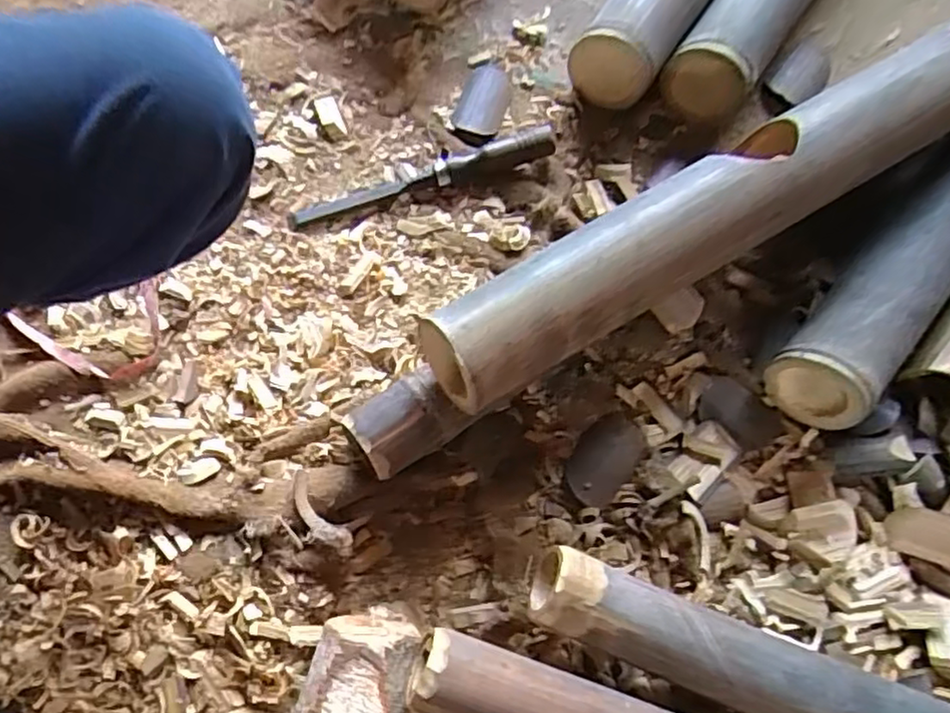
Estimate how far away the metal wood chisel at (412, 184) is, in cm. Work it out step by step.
Edges: (289, 228), (556, 137)
Actual size ≈ 25.0 cm
Apparent size = sqrt((556 - 289)^2 + (228 - 137)^2) = 282 px
Focal length ≈ 670 px
Distance = focal length * actual size / apparent size = 670 * 25.0 / 282 = 59.4 cm
